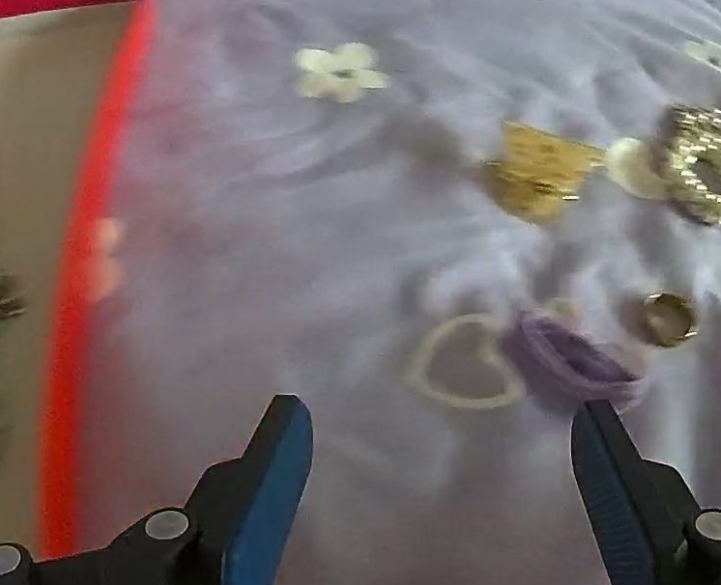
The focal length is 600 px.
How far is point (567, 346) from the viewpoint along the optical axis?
0.191 m

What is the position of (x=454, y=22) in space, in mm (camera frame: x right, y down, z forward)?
(47, -142, 288)

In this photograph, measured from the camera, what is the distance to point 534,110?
0.267m

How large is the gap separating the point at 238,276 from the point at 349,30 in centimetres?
14.8

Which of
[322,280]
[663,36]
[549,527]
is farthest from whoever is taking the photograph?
[663,36]

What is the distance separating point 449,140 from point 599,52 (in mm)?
123

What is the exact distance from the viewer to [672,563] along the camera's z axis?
6.7 cm

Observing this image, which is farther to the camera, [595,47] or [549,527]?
[595,47]

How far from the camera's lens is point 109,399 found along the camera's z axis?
0.175 metres

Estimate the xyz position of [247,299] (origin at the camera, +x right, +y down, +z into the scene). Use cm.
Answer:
(-3.8, 0.3, 20.1)

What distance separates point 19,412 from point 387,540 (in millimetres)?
122

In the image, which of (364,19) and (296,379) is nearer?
(296,379)

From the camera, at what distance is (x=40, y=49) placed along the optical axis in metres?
0.256

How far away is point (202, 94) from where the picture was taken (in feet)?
0.826

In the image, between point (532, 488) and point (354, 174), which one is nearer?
point (532, 488)

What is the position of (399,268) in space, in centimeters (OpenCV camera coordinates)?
(1.4, -0.9, 21.5)

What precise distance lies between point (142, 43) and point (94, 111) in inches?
1.63

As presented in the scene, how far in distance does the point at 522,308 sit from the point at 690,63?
0.719 feet

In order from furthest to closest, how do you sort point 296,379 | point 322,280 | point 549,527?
1. point 322,280
2. point 296,379
3. point 549,527

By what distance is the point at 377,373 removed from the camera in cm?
19.1

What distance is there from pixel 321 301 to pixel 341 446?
0.172 feet

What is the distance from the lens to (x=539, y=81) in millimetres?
277

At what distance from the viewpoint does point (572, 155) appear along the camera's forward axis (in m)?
0.229
